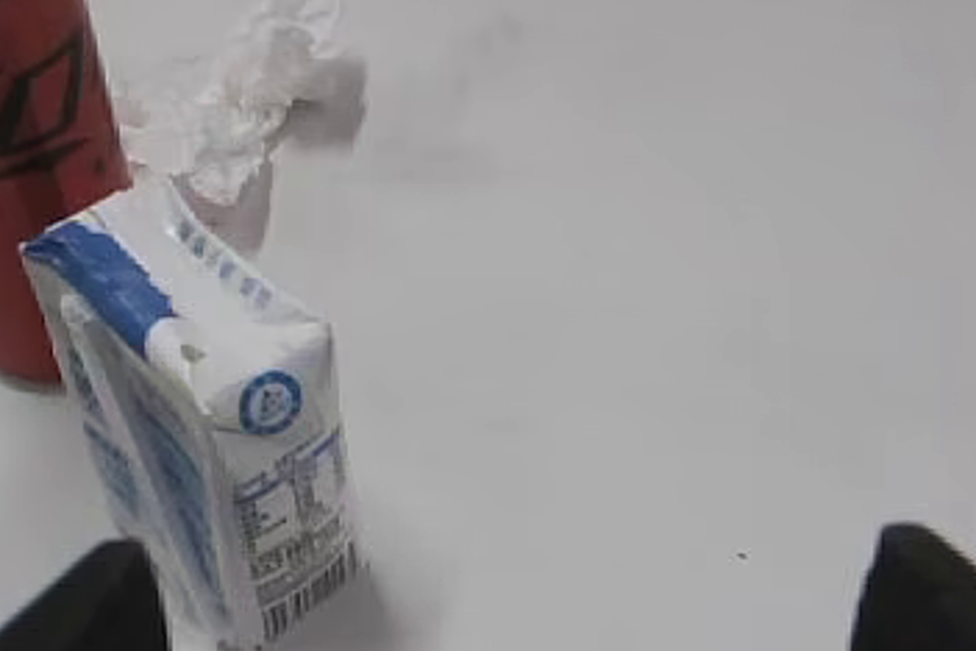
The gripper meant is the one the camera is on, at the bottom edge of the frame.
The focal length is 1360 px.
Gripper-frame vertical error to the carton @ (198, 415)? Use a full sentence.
The up/down move of the end effector in its own frame that lines it up with the carton @ (198, 415) is 5 centimetres down.
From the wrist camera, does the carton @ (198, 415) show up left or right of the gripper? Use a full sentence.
Compared with the jaws, the carton @ (198, 415) is off to the left.
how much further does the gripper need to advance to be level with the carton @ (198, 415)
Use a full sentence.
In the pointing direction, the distance still to close between the jaws and the carton @ (198, 415) is 14 centimetres.
